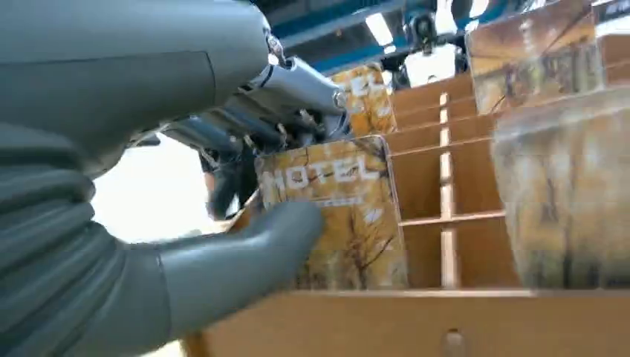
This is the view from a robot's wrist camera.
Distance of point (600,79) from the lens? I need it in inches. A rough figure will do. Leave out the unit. 5
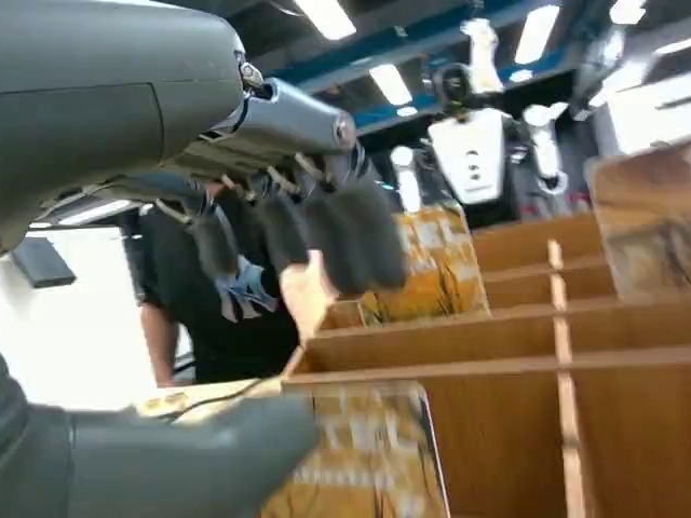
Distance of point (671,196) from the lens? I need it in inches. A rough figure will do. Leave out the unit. 5
